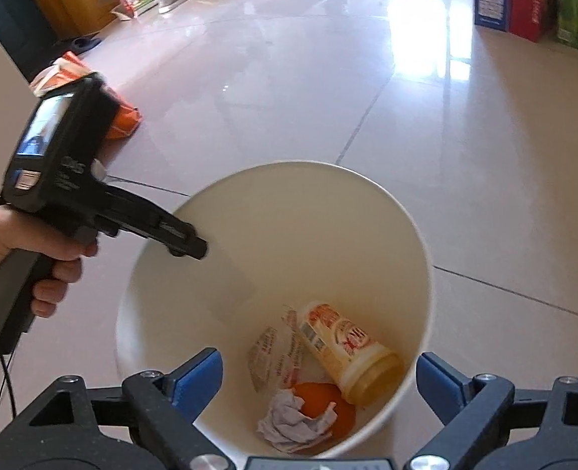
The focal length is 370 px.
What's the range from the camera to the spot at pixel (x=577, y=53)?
759 mm.
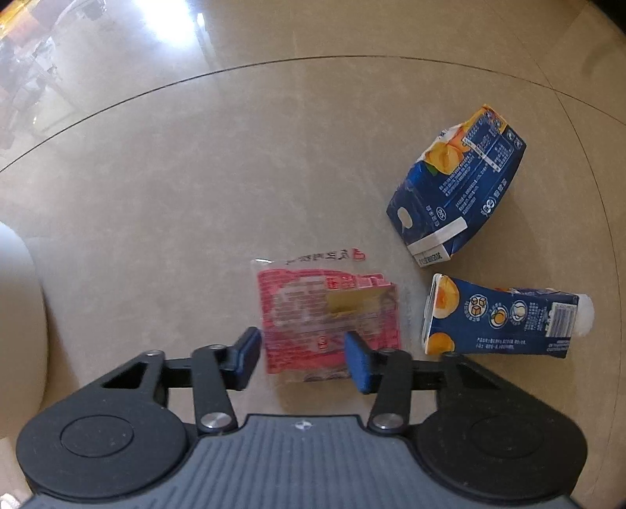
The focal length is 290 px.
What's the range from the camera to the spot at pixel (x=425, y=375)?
83 mm.
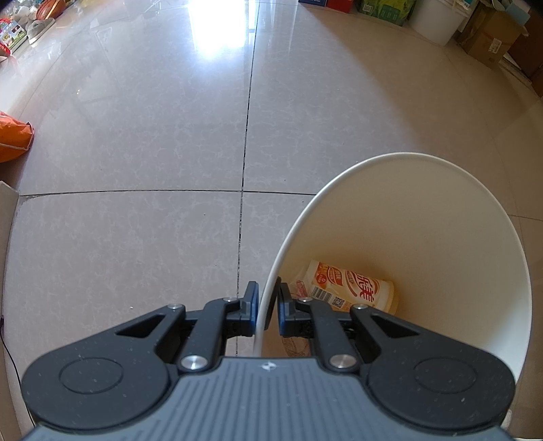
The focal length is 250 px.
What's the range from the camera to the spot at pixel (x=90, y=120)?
450 mm.
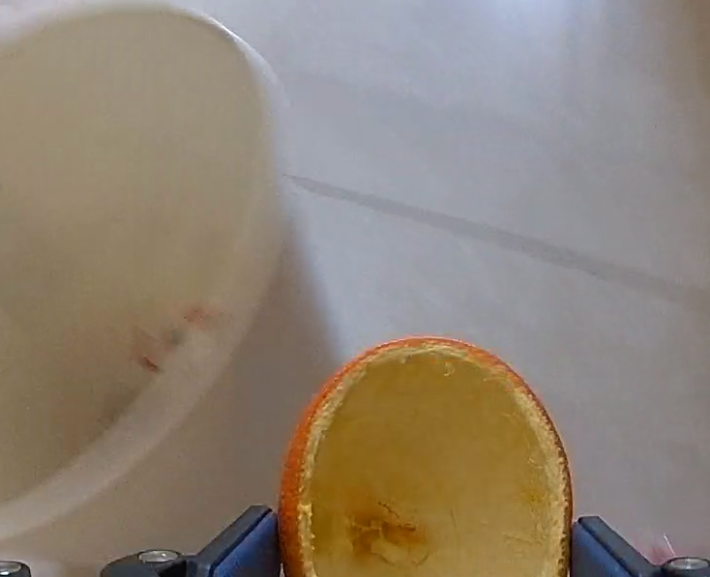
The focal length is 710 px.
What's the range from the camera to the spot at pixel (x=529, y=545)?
121 mm.
